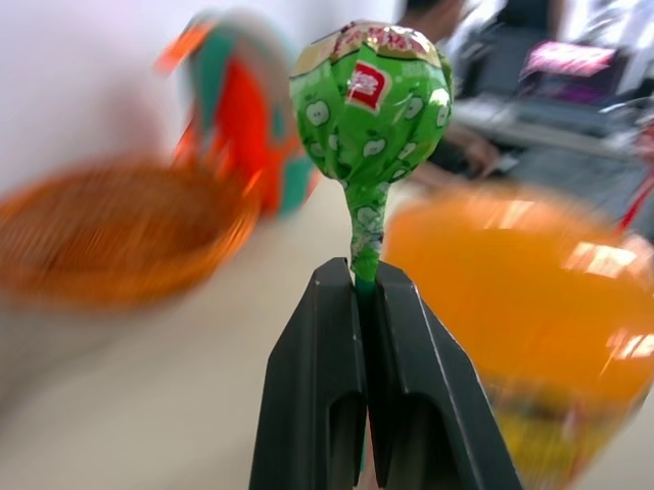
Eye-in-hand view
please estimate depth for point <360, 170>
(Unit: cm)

~8.2 cm

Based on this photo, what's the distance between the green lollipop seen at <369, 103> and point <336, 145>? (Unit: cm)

~1.0 cm

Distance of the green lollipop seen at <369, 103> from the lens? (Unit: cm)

~7.8 cm

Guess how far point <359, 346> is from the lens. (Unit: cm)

~6.4 cm

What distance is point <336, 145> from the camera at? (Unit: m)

~0.082 m

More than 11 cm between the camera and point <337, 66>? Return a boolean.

false

